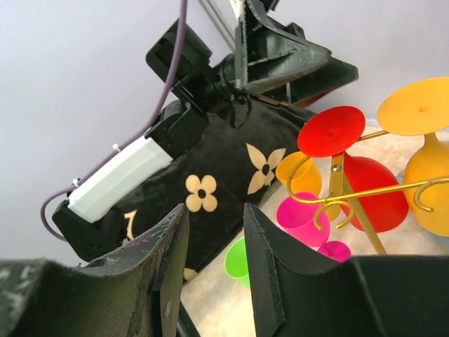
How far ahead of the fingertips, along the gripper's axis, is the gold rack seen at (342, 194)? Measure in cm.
6 cm.
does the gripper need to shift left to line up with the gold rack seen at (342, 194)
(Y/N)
N.
